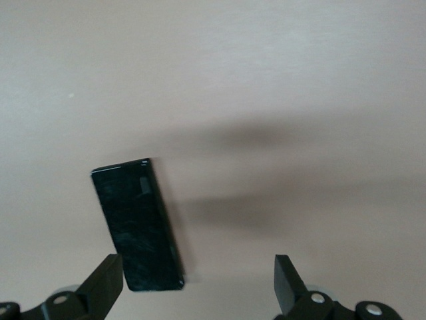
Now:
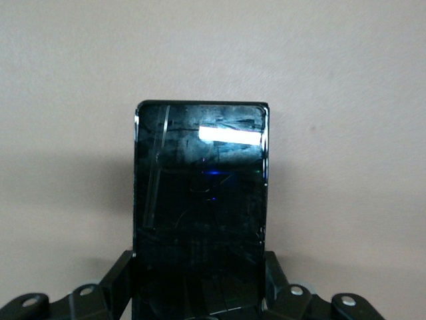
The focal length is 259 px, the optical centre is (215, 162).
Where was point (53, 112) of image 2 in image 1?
[54, 173]
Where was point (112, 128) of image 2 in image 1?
[80, 174]
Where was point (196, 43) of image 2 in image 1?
[100, 122]
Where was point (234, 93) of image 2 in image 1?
[126, 141]
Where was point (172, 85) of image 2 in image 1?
[97, 146]
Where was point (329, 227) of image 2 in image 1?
[200, 198]
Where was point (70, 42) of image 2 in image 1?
[48, 139]
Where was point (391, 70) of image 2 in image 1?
[201, 104]
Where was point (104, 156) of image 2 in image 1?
[82, 188]
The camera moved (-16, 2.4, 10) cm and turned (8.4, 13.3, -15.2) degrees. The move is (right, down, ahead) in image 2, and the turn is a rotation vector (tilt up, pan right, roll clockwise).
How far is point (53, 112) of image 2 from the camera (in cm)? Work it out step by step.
In image 1: (54, 173)
Lens distortion: small
Without the rotation = (54, 173) rotated by (-8.4, -13.3, 15.2) degrees = (-48, 156)
Disparity in x = -48 - 53 = -101 px
Pixels from centre = -48 - 215 = -263 px
Depth = (focal length * move right - pixels from centre * move ahead) / disparity = (259 * (-16) - (-263) * 10) / (-101) = (-4144 - (-2630)) / (-101) = -1514 / (-101) = 15.0 cm
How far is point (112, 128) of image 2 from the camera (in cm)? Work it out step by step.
In image 1: (80, 174)
Lens distortion: small
Without the rotation = (80, 174) rotated by (-8.4, -13.3, 15.2) degrees = (-13, 166)
Disparity in x = -13 - 112 = -125 px
Pixels from centre = -13 - 215 = -228 px
Depth = (focal length * move right - pixels from centre * move ahead) / disparity = (259 * (-16) - (-228) * 10) / (-125) = (-4144 - (-2280)) / (-125) = -1864 / (-125) = 14.9 cm
